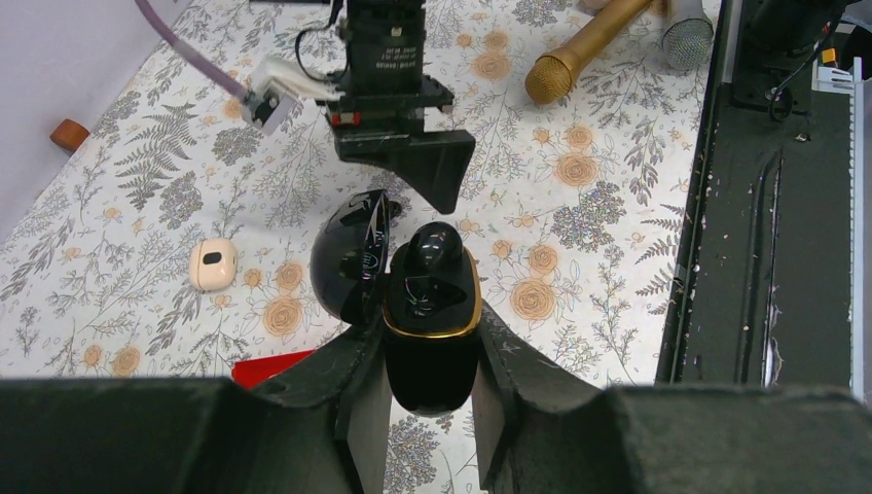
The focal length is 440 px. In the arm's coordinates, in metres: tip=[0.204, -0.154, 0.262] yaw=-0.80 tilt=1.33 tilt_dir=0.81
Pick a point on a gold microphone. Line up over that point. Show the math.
Gold microphone: pixel (558, 67)
Where the gripper would land: (431, 307)
Error right in the picture ≈ 0.099 m
Error up in the picture ≈ 0.318 m
Picture right, in the arm's axes = (cos(yaw), sin(yaw)) = (cos(-0.80), sin(-0.80)) = (0.697, -0.717)
Picture up, in the arm's axes = (-sin(yaw), cos(yaw)) = (0.717, 0.697)
Move = error right · picture right + error up · picture up = 0.099 · (0.697, -0.717) + 0.318 · (0.717, 0.697) = (0.297, 0.151) m
New position = tip + move = (0.204, -0.154) + (0.297, 0.151) = (0.501, -0.003) m
Length of the move = √(0.297² + 0.151²) = 0.333 m
Lined up before the move (within 0.02 m)? 0.333 ≥ 0.02, so no
